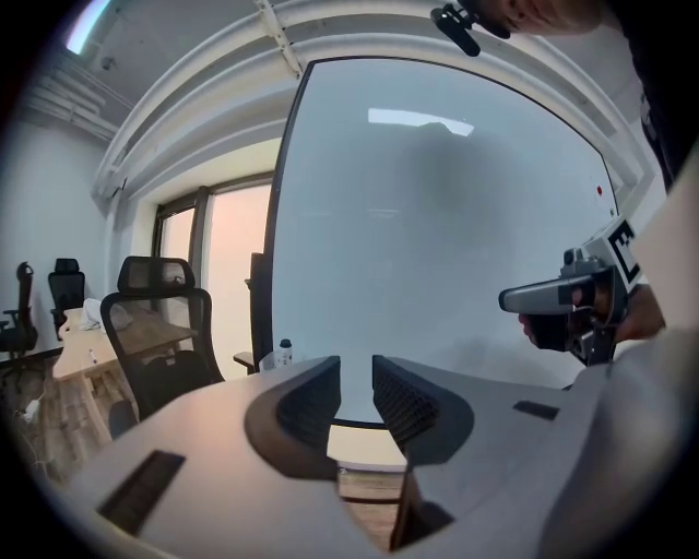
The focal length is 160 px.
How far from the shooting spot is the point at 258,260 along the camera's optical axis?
260 millimetres

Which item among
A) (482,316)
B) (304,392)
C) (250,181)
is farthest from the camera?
(250,181)

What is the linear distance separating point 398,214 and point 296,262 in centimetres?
18.1

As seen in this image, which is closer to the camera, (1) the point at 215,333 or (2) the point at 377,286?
(2) the point at 377,286

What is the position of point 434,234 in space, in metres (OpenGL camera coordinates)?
(0.129, 0.070, -0.242)

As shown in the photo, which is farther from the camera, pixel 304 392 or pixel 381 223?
pixel 381 223

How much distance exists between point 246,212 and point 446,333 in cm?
135.0

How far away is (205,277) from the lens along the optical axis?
42.12 inches

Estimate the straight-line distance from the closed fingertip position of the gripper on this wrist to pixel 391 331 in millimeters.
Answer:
156

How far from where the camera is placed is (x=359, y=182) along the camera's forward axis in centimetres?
24.9

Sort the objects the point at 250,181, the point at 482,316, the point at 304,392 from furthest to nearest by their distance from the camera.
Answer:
the point at 250,181 > the point at 482,316 > the point at 304,392

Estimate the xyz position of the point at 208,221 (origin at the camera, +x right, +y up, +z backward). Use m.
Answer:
(-1.180, 0.466, -1.049)

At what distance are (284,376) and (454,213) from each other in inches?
11.94

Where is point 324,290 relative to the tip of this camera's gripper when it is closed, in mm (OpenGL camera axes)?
(-53, 33, -151)

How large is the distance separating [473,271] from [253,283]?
37.0 centimetres

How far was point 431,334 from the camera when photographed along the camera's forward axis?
24.6 centimetres

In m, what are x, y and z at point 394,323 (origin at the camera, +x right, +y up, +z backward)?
(0.067, -0.073, -0.252)

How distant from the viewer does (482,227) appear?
232 millimetres

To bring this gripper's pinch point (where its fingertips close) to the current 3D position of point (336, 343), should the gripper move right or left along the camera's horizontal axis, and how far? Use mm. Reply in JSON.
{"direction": "left", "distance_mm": 34}

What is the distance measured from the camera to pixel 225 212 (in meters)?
1.052

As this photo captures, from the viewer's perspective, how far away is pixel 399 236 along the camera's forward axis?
24.7 centimetres

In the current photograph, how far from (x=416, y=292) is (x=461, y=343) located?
124 mm

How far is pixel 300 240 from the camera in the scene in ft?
0.856

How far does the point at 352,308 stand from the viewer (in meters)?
0.258

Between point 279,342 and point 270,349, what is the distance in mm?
25

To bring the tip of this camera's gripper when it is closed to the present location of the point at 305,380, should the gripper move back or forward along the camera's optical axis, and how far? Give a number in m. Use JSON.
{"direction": "back", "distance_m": 0.043}
